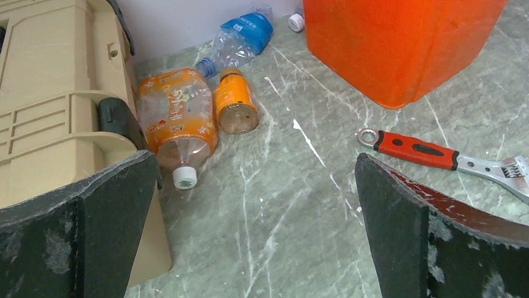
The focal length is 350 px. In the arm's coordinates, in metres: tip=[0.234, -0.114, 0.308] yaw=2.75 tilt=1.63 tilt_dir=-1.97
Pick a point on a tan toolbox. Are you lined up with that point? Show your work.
Tan toolbox: at (26, 146)
Going straight down, the gripper lands: below the picture
Offset right in the picture ≈ -0.198 m
Offset up in the picture ≈ 0.078 m
Picture right, in the arm's axes = (cos(yaw), sin(yaw)) = (cos(2.75), sin(2.75)) = (-0.924, 0.382)
Picture up, in the arm's axes = (-sin(yaw), cos(yaw)) = (-0.382, -0.924)
Move = offset right × picture right + offset up × picture up = -0.198 × (-0.924, 0.382) + 0.078 × (-0.382, -0.924) = (0.153, -0.148) m
New position = tip + move = (0.234, -0.114) + (0.153, -0.148) = (0.387, -0.262) m
Length of the move = √(0.153² + (-0.148)²) = 0.213 m
Lined up (within 0.02 m)? 0.213 ≥ 0.02, so no
